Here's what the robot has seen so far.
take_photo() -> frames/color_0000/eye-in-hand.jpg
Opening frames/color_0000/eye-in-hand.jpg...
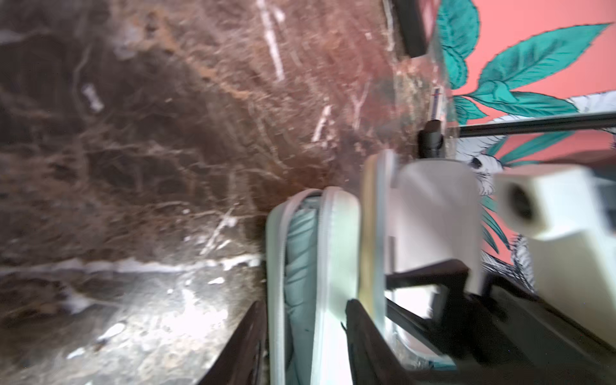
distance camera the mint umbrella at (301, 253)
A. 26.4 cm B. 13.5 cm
B.
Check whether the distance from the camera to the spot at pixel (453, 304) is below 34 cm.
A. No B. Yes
B.
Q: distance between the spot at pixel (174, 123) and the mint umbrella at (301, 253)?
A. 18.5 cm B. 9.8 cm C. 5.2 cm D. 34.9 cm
B.
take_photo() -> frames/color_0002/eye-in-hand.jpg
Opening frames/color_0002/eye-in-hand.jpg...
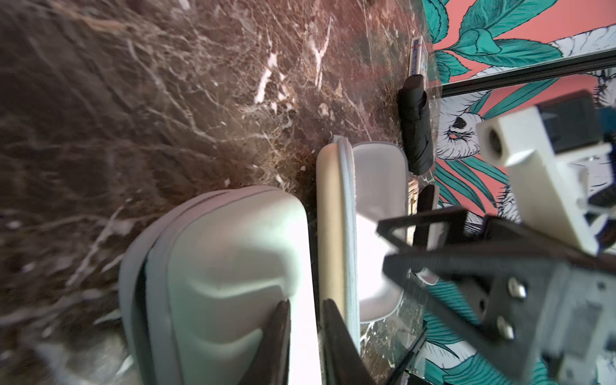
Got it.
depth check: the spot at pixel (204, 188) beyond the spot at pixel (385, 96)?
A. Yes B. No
B.
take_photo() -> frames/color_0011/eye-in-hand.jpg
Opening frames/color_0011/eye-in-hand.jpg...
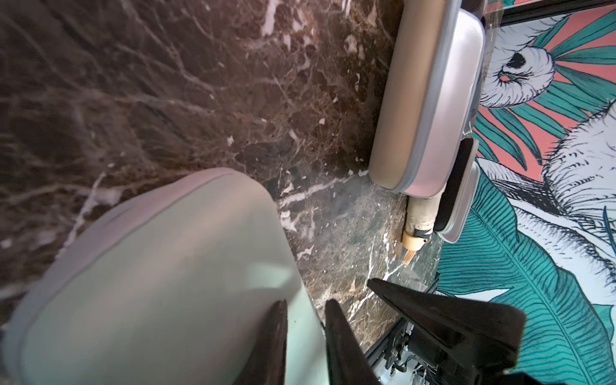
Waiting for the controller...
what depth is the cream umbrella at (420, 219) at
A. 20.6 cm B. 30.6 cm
B.
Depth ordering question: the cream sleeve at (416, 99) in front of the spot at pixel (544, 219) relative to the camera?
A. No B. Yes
B.
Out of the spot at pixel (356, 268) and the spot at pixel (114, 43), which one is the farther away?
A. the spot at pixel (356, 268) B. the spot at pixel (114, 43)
A.
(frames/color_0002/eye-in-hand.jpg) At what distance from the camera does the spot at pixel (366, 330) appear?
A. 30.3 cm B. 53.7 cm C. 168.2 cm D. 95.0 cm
A.
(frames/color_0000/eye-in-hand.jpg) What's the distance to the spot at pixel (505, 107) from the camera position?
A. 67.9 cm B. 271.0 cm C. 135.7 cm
A.
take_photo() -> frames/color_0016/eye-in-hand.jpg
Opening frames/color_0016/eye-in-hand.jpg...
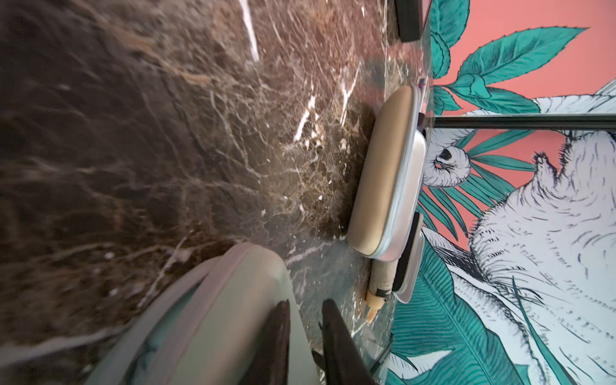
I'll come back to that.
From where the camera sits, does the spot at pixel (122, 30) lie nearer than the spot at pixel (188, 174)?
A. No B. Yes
B.
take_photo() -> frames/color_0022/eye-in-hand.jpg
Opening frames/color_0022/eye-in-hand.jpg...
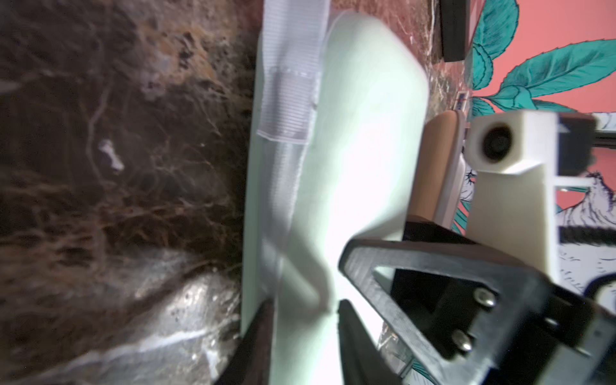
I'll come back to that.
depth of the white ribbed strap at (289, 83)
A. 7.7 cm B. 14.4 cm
A.
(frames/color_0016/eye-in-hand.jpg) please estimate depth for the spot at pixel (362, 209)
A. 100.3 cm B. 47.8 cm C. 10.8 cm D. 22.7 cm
D.
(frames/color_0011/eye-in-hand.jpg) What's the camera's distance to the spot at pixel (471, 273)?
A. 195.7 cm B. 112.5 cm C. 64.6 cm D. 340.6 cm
C.
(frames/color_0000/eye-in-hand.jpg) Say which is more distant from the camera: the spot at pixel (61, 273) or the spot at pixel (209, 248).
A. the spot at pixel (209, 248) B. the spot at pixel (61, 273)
A.
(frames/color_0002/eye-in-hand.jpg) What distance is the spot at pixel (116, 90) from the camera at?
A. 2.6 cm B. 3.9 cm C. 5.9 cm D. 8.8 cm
D.
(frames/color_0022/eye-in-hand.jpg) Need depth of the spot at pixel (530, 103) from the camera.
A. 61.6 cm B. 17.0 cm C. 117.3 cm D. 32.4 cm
A.
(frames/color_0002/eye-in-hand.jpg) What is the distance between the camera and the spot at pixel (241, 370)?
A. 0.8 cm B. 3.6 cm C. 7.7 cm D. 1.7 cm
C.
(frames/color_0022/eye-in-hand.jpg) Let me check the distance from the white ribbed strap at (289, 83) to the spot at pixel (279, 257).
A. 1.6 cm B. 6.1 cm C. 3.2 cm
B.
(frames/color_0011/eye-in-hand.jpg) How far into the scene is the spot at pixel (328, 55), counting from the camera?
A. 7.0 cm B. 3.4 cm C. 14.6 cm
C.
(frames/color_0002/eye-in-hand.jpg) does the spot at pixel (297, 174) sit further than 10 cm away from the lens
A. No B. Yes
B.
